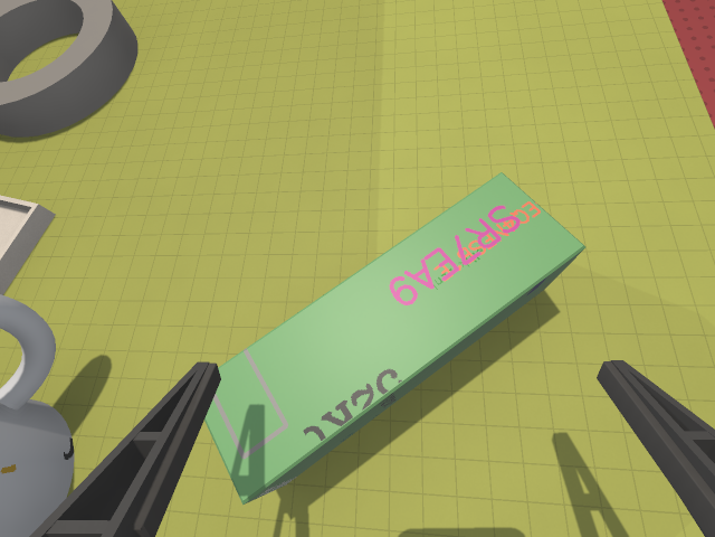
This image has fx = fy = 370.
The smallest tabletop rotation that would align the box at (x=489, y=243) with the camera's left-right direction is 35°.
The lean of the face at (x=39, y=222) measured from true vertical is 0°.
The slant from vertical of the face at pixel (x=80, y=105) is 0°.
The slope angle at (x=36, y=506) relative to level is 86°.
